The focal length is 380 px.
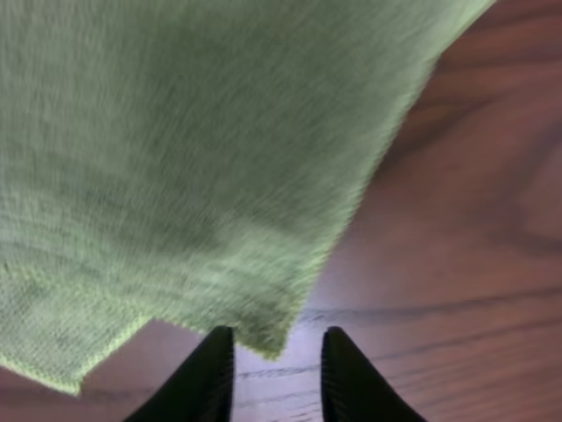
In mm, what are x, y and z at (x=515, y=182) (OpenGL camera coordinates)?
(81, 10, -131)

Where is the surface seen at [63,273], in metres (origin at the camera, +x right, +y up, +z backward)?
(-0.071, -0.020, -0.122)

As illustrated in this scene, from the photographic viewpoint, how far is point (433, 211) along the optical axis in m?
0.13

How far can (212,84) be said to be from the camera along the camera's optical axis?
11.1cm

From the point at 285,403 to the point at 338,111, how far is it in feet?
0.36

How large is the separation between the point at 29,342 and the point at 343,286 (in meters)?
0.11

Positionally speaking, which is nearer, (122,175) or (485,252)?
(122,175)

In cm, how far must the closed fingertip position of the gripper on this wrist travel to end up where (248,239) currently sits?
4.0

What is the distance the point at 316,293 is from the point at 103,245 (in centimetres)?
7.3

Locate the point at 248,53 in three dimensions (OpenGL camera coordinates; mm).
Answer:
(-9, 46, -110)

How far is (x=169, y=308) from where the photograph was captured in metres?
0.13

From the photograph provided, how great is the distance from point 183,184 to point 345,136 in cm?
5.3

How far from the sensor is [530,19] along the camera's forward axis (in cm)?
11.6

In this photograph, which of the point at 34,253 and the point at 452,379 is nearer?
the point at 34,253

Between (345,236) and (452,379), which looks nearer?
(345,236)

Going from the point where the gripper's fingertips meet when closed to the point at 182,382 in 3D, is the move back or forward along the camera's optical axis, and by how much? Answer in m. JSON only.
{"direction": "back", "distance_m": 0.030}

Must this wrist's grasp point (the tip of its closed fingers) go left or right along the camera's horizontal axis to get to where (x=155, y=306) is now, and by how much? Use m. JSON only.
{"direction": "left", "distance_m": 0.040}

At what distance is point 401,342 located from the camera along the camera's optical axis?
14.4cm

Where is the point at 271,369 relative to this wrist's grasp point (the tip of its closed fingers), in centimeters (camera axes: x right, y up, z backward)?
(-0.1, -2.5, -4.6)

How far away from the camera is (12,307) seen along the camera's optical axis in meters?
0.12

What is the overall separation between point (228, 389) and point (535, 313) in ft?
0.41

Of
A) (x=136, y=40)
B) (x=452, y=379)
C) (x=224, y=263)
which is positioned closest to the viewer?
(x=136, y=40)

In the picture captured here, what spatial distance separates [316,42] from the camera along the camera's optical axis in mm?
111

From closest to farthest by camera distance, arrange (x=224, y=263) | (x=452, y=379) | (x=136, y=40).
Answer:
1. (x=136, y=40)
2. (x=224, y=263)
3. (x=452, y=379)

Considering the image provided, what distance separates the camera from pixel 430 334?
0.14 m

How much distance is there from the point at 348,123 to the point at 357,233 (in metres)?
0.04

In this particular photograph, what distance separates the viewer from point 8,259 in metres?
0.12
